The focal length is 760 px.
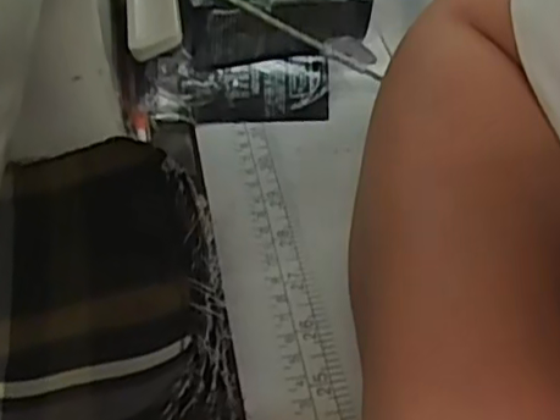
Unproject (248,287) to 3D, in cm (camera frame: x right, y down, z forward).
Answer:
(-1.4, 3.3, 32.5)

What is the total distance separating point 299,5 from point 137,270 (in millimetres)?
180

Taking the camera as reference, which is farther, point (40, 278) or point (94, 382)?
point (40, 278)

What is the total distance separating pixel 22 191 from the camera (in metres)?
0.281

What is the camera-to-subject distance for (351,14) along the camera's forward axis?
39.3cm

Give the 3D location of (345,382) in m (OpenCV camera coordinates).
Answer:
(0.025, 0.066, 0.292)

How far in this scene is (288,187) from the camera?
0.366 meters

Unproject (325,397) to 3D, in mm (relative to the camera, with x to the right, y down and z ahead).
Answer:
(17, 71, 288)

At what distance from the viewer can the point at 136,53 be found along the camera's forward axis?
340mm

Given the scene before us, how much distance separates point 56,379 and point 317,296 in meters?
0.126

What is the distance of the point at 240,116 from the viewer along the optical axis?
0.401m

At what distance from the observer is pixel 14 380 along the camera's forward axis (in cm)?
22.8

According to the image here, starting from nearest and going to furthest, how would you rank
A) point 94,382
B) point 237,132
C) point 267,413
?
point 94,382 → point 267,413 → point 237,132

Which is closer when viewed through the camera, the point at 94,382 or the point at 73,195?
the point at 94,382

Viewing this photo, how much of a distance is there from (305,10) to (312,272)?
5.59 inches

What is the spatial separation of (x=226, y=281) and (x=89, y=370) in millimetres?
104

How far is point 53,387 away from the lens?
22.6cm

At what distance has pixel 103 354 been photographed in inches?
9.21

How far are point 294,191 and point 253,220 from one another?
0.089 ft

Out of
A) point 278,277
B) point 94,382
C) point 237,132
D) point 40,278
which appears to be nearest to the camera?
point 94,382

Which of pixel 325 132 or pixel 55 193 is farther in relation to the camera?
pixel 325 132

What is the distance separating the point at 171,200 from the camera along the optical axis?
0.886ft

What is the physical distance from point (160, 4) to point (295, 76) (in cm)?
8.8
